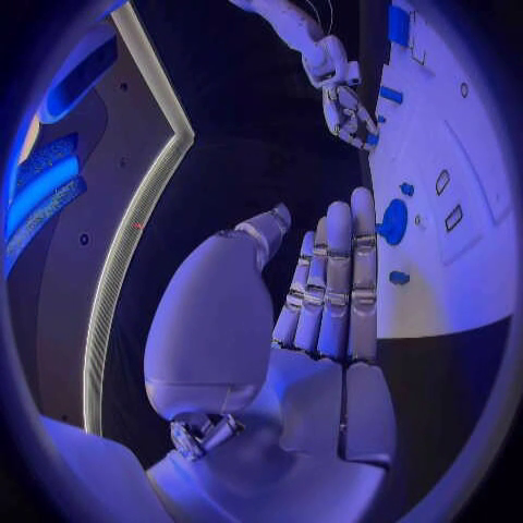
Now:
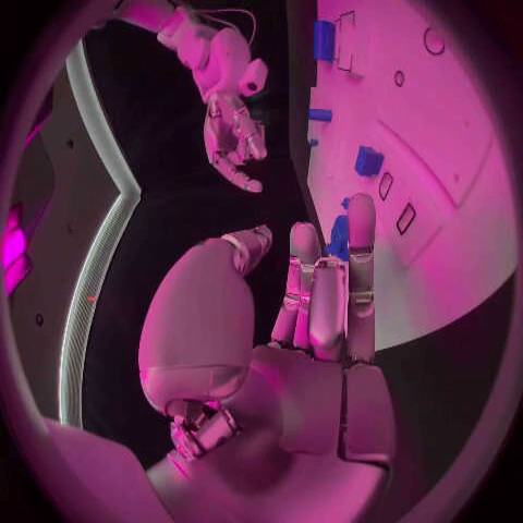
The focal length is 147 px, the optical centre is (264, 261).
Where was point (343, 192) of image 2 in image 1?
[403, 175]
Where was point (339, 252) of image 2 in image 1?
[388, 234]
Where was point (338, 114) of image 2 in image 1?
[408, 100]
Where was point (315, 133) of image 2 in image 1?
[384, 110]
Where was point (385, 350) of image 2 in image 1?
[411, 337]
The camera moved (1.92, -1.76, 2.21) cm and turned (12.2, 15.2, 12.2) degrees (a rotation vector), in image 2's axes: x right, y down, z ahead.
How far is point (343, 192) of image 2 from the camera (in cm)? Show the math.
Same point in image 1: (403, 175)
Lens distortion: too large to triangulate
Depth by eye ≈ 21.3 cm
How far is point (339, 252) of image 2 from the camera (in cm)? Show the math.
Same point in image 1: (388, 234)
Lens distortion: too large to triangulate
Depth by eye ≈ 22.2 cm
